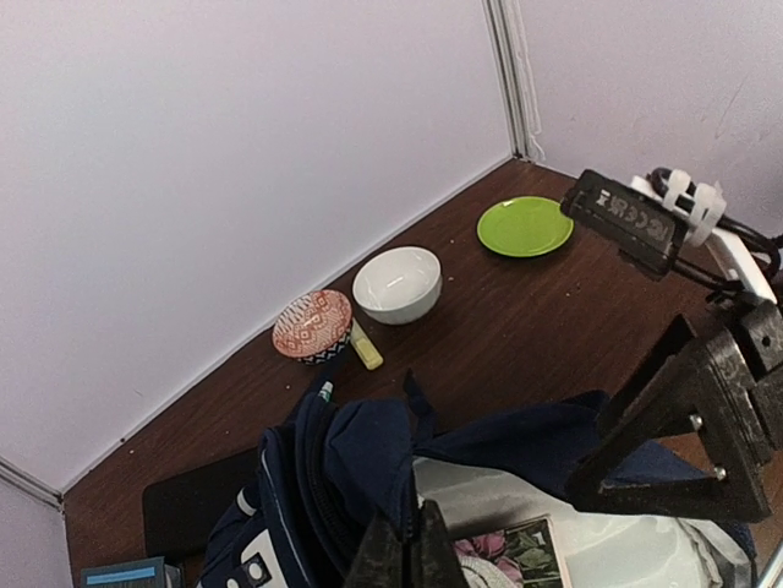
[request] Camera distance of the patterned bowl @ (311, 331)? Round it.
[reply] about 59 cm
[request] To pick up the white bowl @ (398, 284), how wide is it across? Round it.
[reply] about 12 cm
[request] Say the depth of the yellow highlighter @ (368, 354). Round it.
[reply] about 53 cm
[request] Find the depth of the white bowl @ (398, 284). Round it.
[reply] about 56 cm
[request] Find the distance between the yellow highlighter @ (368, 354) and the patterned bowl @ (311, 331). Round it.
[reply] about 11 cm
